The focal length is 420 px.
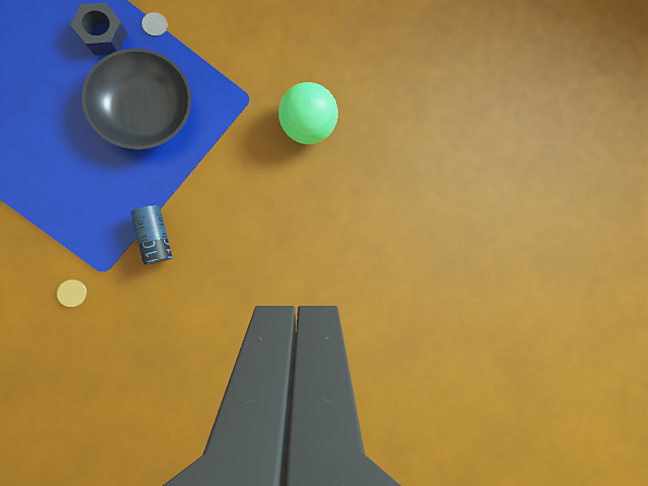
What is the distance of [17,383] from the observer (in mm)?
377

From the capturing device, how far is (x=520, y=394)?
1.438ft

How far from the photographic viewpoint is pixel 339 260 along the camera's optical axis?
42.5 centimetres

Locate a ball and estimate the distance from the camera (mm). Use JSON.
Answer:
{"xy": [308, 112], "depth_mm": 378}

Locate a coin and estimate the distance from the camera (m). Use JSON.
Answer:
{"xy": [72, 293], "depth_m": 0.387}

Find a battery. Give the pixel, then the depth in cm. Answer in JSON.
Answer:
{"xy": [151, 235], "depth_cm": 37.7}

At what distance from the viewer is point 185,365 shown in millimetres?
397

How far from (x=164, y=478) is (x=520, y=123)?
51.1 centimetres

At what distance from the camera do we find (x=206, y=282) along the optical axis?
0.406 metres

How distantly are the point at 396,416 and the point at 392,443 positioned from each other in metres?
0.026

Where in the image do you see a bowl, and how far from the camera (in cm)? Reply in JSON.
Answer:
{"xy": [136, 98], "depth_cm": 40.7}

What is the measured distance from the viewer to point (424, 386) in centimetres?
42.6

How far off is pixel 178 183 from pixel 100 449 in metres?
0.253

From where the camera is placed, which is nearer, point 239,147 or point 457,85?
point 239,147

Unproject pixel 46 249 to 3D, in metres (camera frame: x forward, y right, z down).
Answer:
(0.389, -0.257, 0.006)

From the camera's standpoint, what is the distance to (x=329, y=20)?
17.58 inches

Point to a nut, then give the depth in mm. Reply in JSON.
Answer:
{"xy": [95, 18], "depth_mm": 403}

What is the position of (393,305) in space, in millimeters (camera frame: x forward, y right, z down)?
(429, 71, 63)

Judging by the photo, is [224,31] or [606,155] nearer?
[224,31]

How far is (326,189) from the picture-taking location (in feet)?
1.410

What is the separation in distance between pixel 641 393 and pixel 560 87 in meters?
0.348

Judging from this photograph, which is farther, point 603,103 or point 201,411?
point 603,103
